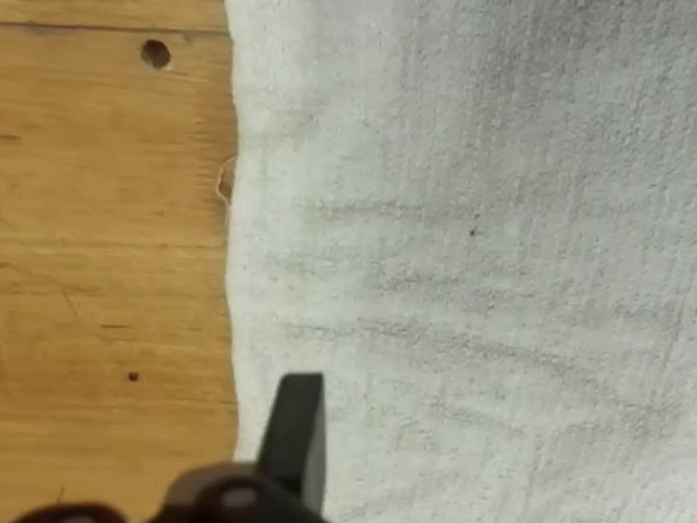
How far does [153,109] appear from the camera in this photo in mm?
309

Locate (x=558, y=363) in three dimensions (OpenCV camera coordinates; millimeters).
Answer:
(78, 38, 335)

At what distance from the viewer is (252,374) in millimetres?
358

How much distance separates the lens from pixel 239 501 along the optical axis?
0.114 m

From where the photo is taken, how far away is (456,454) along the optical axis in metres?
0.365

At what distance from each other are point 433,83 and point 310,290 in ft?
0.297

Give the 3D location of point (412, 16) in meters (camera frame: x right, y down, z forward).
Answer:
(0.020, -0.074, 0.279)

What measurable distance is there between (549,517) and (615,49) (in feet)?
0.657

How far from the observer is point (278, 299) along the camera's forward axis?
0.338 meters

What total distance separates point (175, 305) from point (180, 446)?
7.1 centimetres

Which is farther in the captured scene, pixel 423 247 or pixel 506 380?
pixel 506 380

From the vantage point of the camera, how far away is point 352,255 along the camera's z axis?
0.325 metres

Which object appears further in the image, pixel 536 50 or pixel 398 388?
pixel 398 388

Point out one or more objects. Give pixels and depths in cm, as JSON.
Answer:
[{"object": "cloth", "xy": [597, 138], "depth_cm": 28.9}]

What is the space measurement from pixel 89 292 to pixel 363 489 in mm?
137

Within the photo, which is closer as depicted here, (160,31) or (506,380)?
(160,31)

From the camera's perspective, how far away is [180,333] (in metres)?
0.356

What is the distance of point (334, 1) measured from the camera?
0.277 meters
